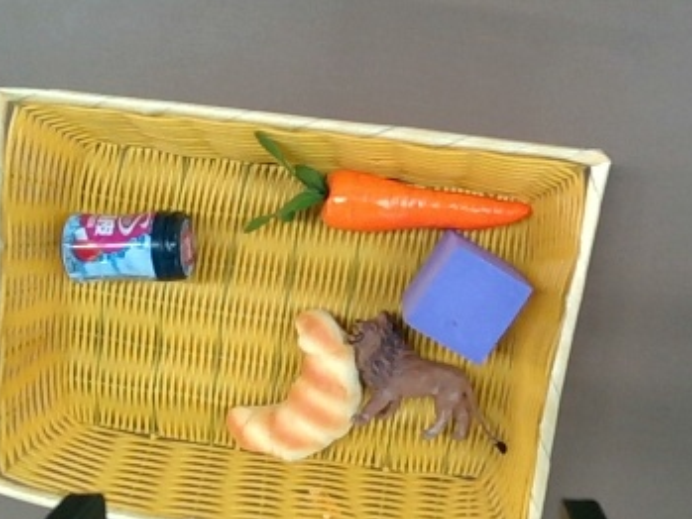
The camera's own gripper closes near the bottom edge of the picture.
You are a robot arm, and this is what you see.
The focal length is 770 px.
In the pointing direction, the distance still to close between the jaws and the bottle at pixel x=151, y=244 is 346 millimetres.
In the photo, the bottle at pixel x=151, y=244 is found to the left of the gripper.
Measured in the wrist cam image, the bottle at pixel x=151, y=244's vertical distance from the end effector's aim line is 15 millimetres up.
